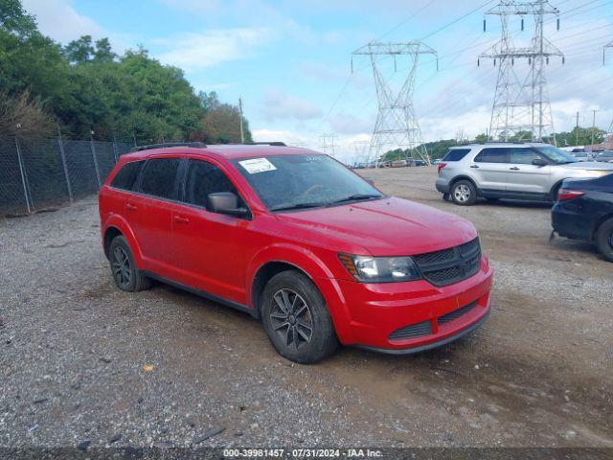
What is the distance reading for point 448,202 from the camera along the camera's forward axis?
583 inches

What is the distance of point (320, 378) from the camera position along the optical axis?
12.3 ft

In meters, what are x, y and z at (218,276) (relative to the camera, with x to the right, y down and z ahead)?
(-0.82, 0.43, 4.60)

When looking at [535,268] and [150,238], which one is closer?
[150,238]

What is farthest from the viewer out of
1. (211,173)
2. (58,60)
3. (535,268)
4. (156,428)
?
(58,60)

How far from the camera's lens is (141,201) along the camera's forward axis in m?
5.57

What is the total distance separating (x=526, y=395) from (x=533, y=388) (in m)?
0.13

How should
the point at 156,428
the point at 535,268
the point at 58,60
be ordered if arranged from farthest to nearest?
the point at 58,60
the point at 535,268
the point at 156,428

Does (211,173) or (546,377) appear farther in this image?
(211,173)

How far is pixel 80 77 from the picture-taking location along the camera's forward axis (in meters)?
24.3

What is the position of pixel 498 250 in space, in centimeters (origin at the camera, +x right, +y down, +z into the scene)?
(321, 34, 825)

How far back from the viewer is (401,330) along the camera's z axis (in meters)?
3.54

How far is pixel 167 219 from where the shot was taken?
16.8ft

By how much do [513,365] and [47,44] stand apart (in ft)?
69.2

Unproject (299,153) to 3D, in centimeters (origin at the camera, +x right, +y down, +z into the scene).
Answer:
(-8, -81, 527)

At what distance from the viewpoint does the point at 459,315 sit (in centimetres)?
386

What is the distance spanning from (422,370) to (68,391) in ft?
8.80

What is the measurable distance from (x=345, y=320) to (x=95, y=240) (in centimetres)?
772

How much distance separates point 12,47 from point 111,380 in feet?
58.2

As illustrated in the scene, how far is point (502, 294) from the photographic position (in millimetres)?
5785

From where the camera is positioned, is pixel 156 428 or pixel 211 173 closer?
pixel 156 428

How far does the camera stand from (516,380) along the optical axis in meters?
3.70

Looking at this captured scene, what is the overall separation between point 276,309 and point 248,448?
1316 millimetres
